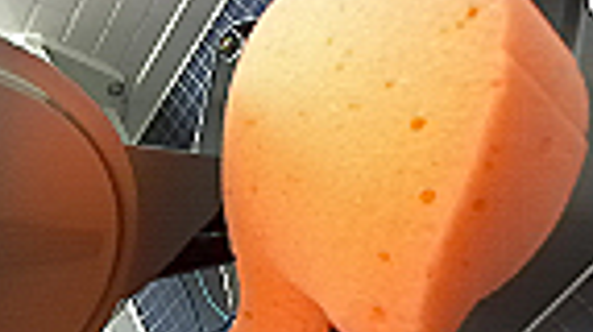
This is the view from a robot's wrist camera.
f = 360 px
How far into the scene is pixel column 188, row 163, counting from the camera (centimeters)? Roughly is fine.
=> Roughly 20 centimeters
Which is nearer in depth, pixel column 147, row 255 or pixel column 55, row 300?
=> Pixel column 55, row 300
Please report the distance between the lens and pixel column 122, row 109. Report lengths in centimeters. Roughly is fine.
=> Roughly 119 centimeters
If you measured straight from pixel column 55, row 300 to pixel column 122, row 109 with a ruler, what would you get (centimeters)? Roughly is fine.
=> Roughly 119 centimeters
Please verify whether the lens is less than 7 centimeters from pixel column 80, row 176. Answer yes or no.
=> No
